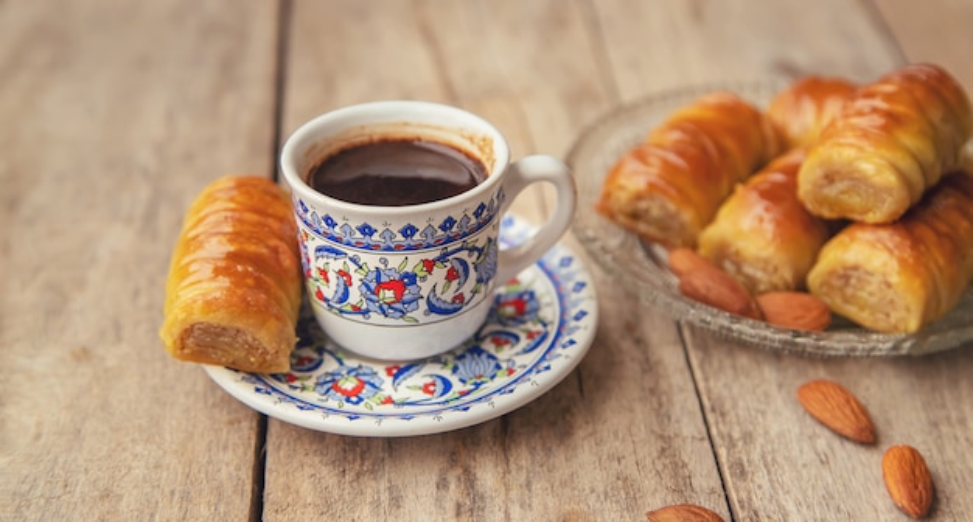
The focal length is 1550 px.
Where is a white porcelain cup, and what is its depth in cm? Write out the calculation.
Position in the image: (414, 244)
Opposite edges: (308, 291), (557, 160)
Span in pixels = √((557 − 308)² + (291 − 160)²) = 281 px
True span ≈ 7.5 cm
Distance = focal length × true span / span in pixels = 1550 × 7.5 / 281 = 41.4 cm
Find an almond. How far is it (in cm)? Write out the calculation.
Position in the image: (836, 409)
Opposite edges: (801, 386), (874, 437)
Span in pixels = √((874 − 801)² + (437 − 386)²) = 89 px
True span ≈ 2.4 cm
Distance = focal length × true span / span in pixels = 1550 × 2.4 / 89 = 41.8 cm
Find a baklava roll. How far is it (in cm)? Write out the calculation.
Position in the image: (235, 278)
Opposite edges: (226, 365), (246, 176)
Span in pixels = √((246 − 226)² + (365 − 176)²) = 190 px
True span ≈ 5.1 cm
Distance = focal length × true span / span in pixels = 1550 × 5.1 / 190 = 41.6 cm
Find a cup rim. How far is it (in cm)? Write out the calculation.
Position in the image: (376, 112)
Opposite edges: (280, 153), (509, 149)
Span in pixels = √((509 − 280)² + (153 − 149)²) = 229 px
True span ≈ 6.2 cm
Distance = focal length × true span / span in pixels = 1550 × 6.2 / 229 = 42.0 cm
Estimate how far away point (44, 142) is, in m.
0.564
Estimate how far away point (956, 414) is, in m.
0.430
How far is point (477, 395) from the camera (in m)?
0.408
